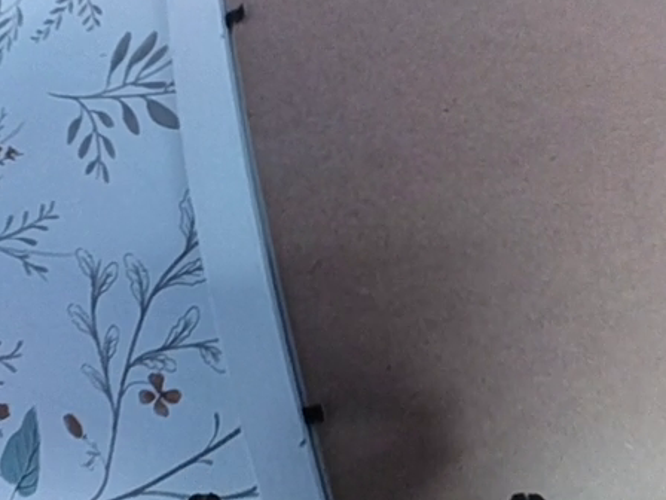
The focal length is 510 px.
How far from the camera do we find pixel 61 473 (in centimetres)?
13.4

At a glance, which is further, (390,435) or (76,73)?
(76,73)

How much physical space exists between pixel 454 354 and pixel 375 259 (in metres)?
0.03

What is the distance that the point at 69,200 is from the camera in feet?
0.46

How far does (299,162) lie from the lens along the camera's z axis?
0.13m

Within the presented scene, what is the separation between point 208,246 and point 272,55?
0.06 metres

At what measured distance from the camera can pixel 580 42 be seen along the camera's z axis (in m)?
0.12

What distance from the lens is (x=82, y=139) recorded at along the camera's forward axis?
14.0cm

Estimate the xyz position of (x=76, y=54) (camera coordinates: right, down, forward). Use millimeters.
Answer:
(-84, -63, 143)

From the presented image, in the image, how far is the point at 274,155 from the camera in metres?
0.13

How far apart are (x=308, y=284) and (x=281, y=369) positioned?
0.076ft

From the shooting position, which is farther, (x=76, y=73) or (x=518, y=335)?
(x=76, y=73)

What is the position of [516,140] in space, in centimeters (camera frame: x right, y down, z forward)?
(4.7, -2.9, 12.4)

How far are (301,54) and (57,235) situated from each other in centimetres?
8.9

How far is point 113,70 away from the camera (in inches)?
5.53

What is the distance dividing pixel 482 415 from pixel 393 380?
24mm

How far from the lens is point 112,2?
0.14 m

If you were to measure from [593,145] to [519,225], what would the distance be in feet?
0.10

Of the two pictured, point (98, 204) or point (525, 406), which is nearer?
point (525, 406)

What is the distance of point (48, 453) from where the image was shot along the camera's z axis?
13.5cm

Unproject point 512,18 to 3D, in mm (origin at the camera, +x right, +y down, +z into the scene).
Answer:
(49, -66, 126)
